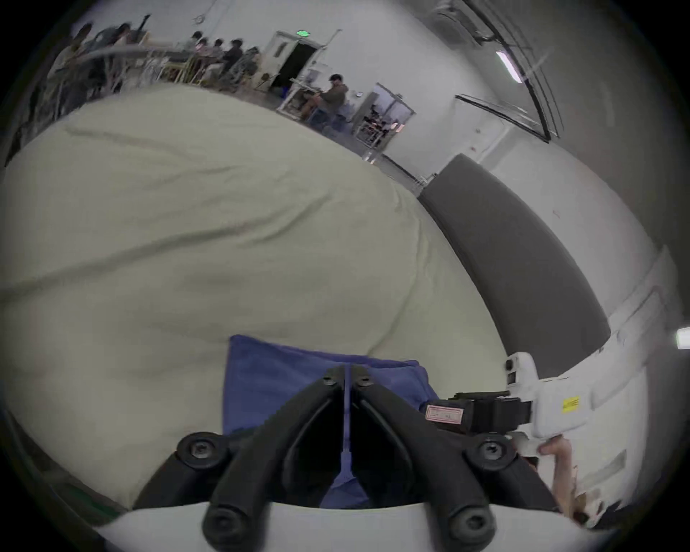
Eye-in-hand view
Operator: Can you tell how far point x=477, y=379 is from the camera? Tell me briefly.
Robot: Point x=477, y=379 appears at a camera distance of 42.1 cm.
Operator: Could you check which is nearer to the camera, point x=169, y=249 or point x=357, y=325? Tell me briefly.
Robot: Between point x=169, y=249 and point x=357, y=325, the one that comes first in depth is point x=169, y=249.
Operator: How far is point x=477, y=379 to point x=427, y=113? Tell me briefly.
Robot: The distance separating point x=477, y=379 and point x=427, y=113 is roughly 802.0 cm.
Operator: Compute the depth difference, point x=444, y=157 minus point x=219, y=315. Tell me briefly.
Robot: Depth-wise, point x=444, y=157 exceeds point x=219, y=315 by 640.7 cm.
